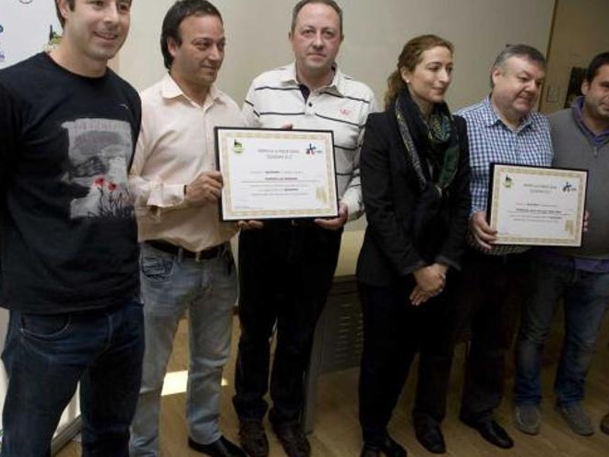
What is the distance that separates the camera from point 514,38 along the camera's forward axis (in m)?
4.31

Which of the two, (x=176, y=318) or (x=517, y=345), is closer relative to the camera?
(x=176, y=318)

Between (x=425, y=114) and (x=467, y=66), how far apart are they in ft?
7.92

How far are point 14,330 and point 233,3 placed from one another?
2.28 m

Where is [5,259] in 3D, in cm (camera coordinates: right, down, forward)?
(-68, 7, 126)

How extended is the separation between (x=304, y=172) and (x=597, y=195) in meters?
1.32

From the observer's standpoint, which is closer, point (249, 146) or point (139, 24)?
point (249, 146)

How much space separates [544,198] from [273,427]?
142 cm

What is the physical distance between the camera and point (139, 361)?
60.6 inches

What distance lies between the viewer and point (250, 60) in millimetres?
3173

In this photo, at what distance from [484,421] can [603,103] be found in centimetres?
143

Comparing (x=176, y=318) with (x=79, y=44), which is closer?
(x=79, y=44)

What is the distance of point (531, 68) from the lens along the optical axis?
215 cm

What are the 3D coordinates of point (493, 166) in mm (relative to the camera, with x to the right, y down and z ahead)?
(683, -224, 2104)

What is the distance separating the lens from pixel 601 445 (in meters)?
2.61

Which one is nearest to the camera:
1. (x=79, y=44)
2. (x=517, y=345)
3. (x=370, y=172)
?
(x=79, y=44)

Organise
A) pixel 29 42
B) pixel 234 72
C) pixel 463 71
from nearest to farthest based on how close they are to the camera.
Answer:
pixel 29 42, pixel 234 72, pixel 463 71

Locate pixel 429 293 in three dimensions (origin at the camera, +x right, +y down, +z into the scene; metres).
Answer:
(0.44, 0.23, 2.02)

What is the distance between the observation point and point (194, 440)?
221cm

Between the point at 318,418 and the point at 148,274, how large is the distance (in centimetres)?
121

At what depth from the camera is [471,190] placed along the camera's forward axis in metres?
2.20

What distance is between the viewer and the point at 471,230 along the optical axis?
217 cm

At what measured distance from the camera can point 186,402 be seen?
2.18 metres
